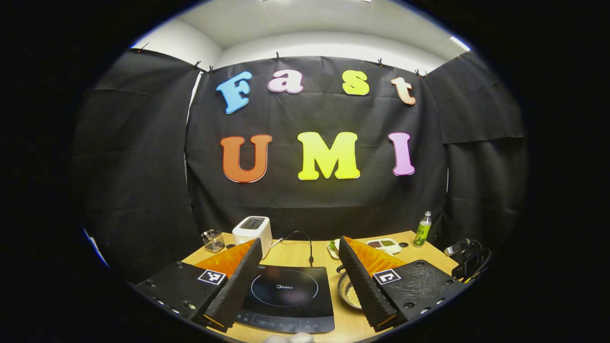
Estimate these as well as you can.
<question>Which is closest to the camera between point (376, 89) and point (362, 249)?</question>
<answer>Point (362, 249).</answer>
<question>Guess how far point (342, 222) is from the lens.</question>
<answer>796 mm.</answer>
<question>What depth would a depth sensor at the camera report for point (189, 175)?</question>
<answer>746 mm.</answer>
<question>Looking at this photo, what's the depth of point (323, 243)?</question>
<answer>697 mm.</answer>
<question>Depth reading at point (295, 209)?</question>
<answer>799 mm.</answer>
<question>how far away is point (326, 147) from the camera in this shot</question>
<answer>804 mm.</answer>
